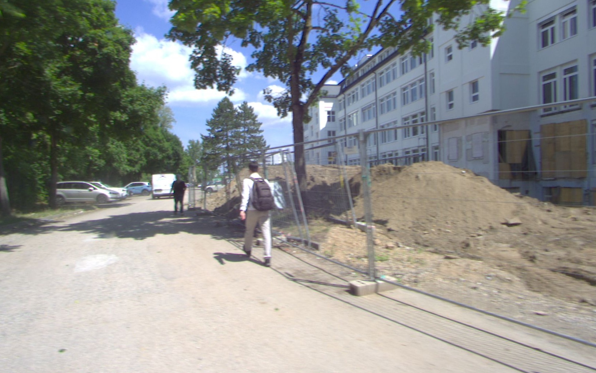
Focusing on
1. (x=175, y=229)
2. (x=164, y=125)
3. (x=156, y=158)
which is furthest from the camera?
(x=164, y=125)

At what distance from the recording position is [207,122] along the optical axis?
236ft

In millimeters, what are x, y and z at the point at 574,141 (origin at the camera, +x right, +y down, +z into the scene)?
(19228, -3011, 25365)

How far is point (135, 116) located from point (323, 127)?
181 feet

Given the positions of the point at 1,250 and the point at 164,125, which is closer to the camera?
the point at 1,250

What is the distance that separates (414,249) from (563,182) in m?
25.5

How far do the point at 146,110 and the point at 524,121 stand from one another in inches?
1091

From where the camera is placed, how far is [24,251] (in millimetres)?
7320

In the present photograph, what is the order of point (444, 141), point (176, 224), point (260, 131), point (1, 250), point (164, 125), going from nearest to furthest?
point (1, 250) → point (176, 224) → point (444, 141) → point (260, 131) → point (164, 125)

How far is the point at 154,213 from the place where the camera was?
49.2ft

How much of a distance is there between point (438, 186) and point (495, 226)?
6.08 feet

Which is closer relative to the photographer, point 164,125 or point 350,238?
point 350,238

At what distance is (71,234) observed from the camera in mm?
9626

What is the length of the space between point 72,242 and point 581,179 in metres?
29.9

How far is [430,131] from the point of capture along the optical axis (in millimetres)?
41523

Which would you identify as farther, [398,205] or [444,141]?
[444,141]

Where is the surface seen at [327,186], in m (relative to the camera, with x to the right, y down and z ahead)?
(1.12, 0.01, 13.81)

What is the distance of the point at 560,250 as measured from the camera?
7061 millimetres

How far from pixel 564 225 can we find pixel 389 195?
4712 mm

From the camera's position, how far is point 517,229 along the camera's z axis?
9394mm

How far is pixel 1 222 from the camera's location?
1098cm

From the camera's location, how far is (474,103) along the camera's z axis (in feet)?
97.2

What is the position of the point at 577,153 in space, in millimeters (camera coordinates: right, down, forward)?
(19281, -2214, 25124)
